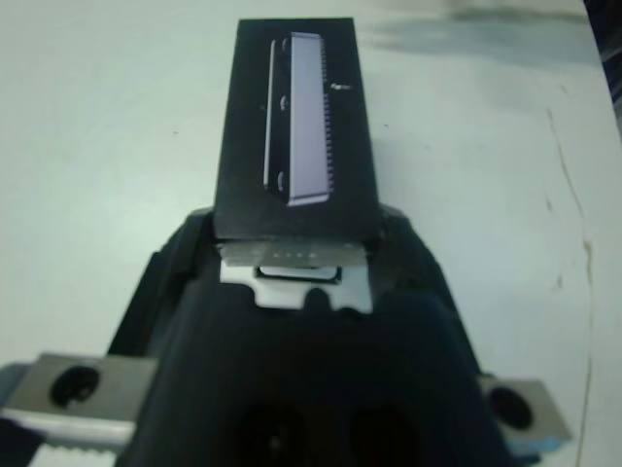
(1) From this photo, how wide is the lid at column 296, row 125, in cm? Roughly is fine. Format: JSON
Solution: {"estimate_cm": 5}
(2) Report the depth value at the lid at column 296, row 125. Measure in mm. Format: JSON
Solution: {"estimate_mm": 107}
